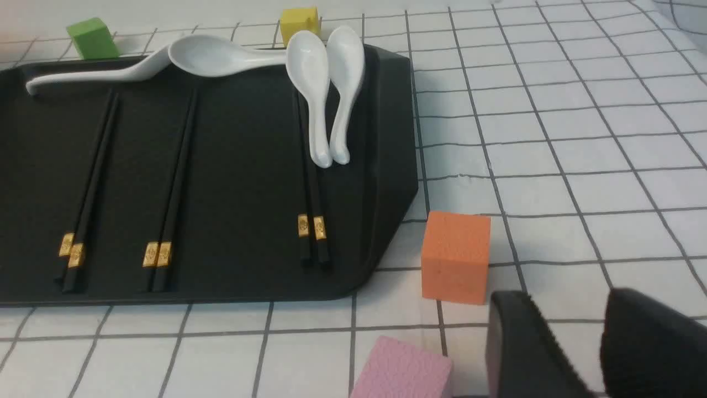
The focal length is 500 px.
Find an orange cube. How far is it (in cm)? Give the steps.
Position in the image: (455, 256)
Opposite edges: (451, 302), (460, 214)
Size in pixels = √((460 - 451)² + (302 - 214)²) = 88 px
True size ≈ 5.0 cm
Distance = focal length × true size / size in pixels = 500 × 5.0 / 88 = 28.4 cm
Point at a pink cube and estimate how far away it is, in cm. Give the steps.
Position in the image: (400, 371)
Opposite edges: (363, 367), (452, 367)
Size in pixels = 452 - 363 = 89 px
True size ≈ 4.0 cm
Distance = focal length × true size / size in pixels = 500 × 4.0 / 89 = 22.5 cm
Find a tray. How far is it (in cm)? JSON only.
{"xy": [243, 183], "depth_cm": 38.2}
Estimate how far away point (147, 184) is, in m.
0.385
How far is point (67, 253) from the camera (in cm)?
33.8
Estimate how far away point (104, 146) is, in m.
0.426
